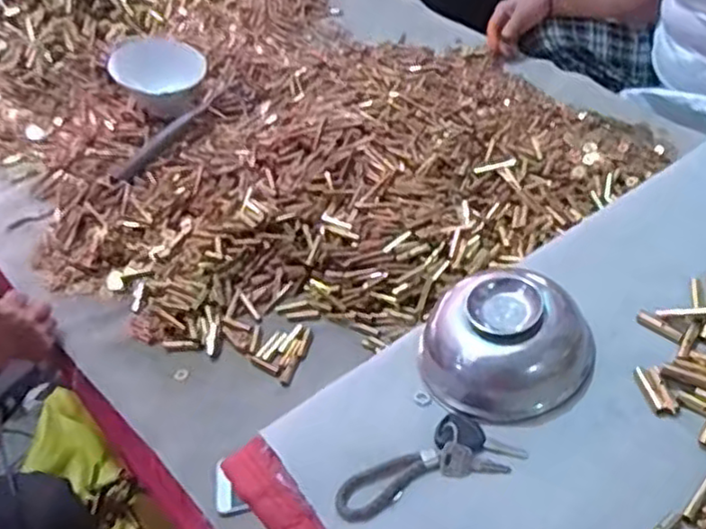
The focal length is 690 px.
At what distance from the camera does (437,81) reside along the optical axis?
49.05 inches

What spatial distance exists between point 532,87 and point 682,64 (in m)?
0.300

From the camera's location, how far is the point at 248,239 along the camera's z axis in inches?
39.24

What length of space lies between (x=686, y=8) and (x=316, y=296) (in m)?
0.838

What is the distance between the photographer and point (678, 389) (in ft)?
1.592

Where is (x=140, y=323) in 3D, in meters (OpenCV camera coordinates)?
(-0.265, 0.086, 0.983)

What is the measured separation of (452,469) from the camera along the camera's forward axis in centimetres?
47.9

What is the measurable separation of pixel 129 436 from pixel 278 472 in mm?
402

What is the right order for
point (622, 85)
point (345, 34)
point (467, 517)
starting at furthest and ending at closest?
point (345, 34) > point (622, 85) > point (467, 517)

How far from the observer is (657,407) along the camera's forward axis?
1.573 feet

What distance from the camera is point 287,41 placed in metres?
1.449

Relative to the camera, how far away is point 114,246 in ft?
3.561

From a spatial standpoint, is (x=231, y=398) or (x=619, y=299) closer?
(x=619, y=299)

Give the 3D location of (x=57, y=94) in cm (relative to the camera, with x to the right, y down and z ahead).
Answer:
(-50.9, -28.7, 149.0)

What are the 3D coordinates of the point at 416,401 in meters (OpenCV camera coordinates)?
(0.051, 0.109, 0.536)

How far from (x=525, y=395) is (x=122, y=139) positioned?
0.962 m

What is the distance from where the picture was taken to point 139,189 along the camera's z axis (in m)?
1.162

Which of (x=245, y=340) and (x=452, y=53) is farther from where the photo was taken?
(x=452, y=53)

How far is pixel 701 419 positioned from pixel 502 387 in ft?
0.509

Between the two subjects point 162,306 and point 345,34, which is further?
point 345,34

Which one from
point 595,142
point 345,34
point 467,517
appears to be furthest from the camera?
point 345,34

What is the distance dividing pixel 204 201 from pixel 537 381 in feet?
2.348

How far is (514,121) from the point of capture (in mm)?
1118
